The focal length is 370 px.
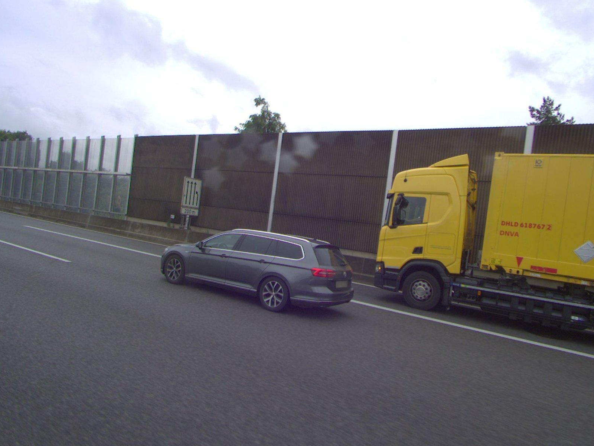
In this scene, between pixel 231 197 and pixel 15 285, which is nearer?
pixel 15 285

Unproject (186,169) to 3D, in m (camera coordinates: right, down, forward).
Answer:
(-6.63, -3.11, 22.27)

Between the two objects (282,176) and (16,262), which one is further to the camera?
(282,176)

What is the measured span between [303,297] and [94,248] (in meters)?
9.74

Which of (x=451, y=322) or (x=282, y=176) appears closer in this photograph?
(x=451, y=322)

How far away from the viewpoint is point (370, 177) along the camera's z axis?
53.3ft

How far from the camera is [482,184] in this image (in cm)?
898

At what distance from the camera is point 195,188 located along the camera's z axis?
68.9 ft

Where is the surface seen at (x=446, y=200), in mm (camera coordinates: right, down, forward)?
(3821, -543, 9290)

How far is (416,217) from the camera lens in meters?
9.66

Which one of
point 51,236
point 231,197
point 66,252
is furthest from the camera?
point 231,197

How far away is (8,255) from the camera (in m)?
9.08

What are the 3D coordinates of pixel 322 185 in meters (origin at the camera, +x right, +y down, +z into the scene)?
(1.25, -1.72, 17.49)

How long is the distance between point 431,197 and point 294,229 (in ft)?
30.7

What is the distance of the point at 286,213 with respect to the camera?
18.4 meters

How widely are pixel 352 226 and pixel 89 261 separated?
10473mm

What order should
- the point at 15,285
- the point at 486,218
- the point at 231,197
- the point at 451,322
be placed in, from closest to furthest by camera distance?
the point at 15,285 → the point at 451,322 → the point at 486,218 → the point at 231,197

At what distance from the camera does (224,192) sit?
2059 centimetres

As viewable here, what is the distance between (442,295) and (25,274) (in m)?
9.21

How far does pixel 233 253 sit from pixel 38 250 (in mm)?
7156

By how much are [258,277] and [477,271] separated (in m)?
5.43

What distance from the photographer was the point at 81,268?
8746 mm

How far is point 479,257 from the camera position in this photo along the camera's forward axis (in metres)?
8.83
